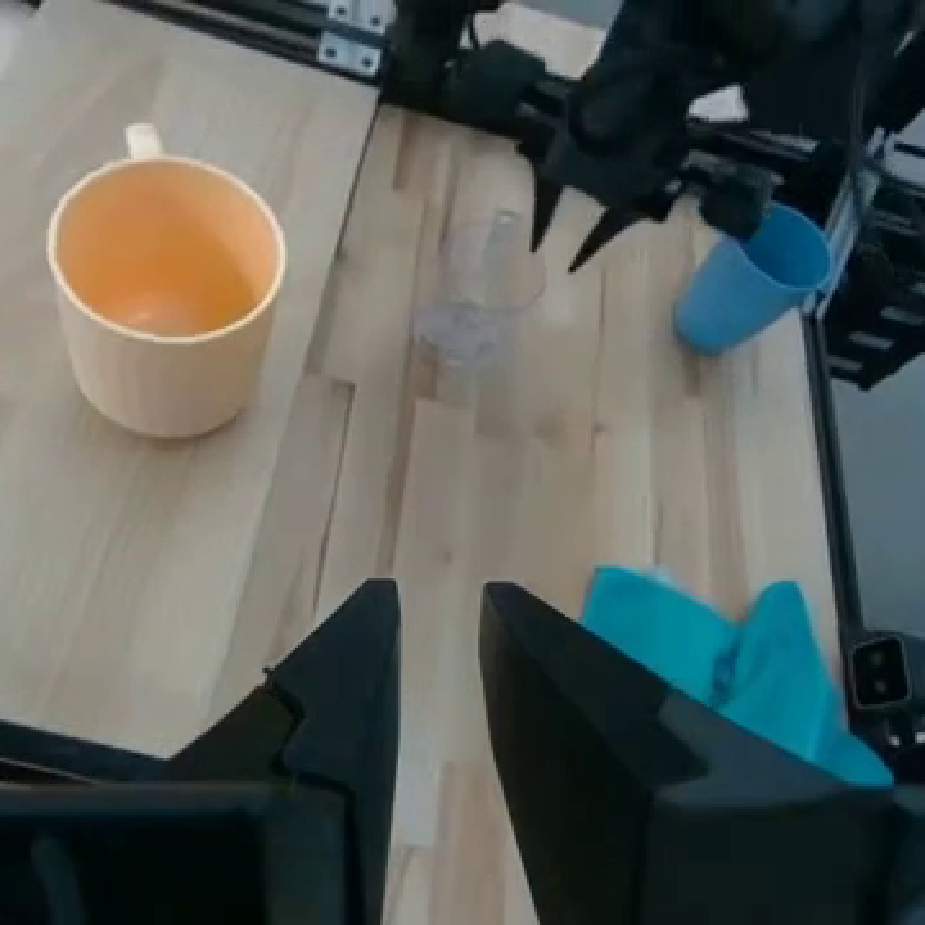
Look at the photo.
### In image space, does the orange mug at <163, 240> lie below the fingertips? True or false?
False

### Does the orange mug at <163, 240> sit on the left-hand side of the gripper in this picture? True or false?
True

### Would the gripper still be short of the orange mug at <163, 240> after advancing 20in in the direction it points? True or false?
False

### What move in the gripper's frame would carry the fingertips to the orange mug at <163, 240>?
3.7in to the left, then 1.1in up, then 10.2in forward

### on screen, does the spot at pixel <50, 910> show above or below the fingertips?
Below

